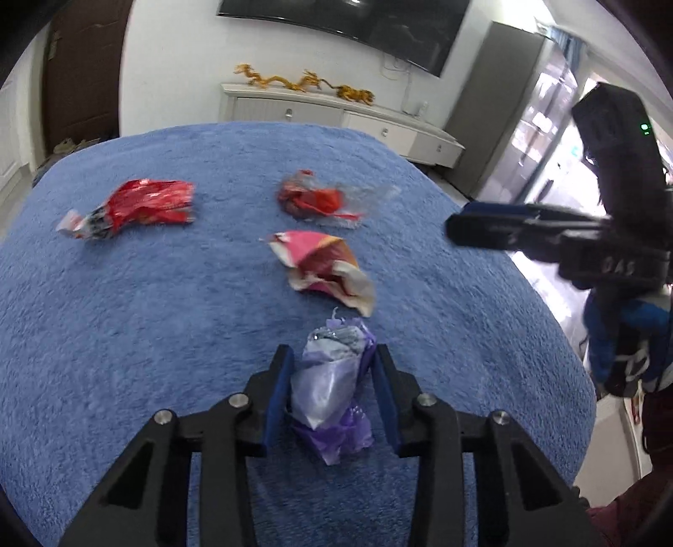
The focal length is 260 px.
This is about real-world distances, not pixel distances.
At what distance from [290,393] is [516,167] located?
253.1 centimetres

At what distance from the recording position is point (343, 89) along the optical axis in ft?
3.943

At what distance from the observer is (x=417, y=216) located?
272 mm

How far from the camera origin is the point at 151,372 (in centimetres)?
10.0

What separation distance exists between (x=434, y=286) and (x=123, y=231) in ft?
0.829

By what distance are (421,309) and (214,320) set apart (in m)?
0.138

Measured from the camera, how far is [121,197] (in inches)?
5.46

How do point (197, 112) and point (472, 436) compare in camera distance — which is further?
point (197, 112)

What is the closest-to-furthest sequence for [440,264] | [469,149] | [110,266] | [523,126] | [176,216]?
1. [110,266]
2. [176,216]
3. [440,264]
4. [523,126]
5. [469,149]

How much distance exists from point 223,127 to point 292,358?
35.6 cm

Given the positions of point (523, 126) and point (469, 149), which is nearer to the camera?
point (523, 126)

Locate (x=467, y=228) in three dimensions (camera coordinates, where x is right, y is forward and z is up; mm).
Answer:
(73, 125, 30)

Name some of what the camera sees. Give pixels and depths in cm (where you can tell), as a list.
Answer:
- crumpled purple wrapper (332,387): 9.9 cm
- red wrapper (139,205): 14.6 cm
- clear-and-red wrapper (323,201)
- blue rug (168,316): 12.2 cm
- pink-orange wrapper (323,265): 14.8 cm

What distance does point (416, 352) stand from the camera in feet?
0.504

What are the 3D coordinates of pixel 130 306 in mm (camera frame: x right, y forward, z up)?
(-118, 116, -14)

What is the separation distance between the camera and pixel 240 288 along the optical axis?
5.83 inches

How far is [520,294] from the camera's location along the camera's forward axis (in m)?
0.242

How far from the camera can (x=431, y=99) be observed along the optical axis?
61.69 inches
